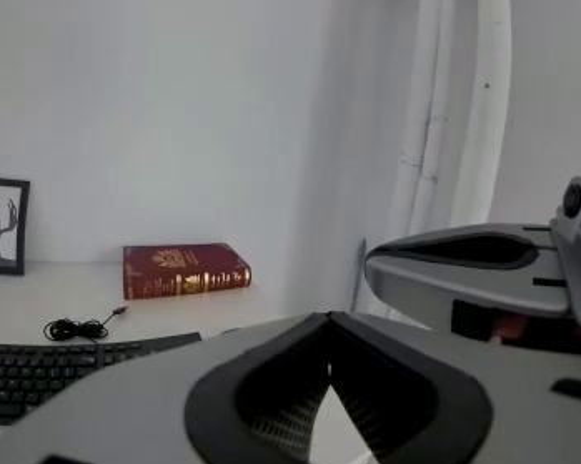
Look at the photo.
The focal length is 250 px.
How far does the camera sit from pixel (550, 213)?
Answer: The camera is 42.7 cm from pixel (550, 213).
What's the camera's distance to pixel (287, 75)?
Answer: 65.7 cm, roughly.
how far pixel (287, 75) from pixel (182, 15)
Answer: I'd say 33.7 cm.
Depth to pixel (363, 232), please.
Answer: 101.1 cm, roughly.
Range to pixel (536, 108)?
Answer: That's 40.3 cm.
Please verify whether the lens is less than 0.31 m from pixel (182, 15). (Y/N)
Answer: N
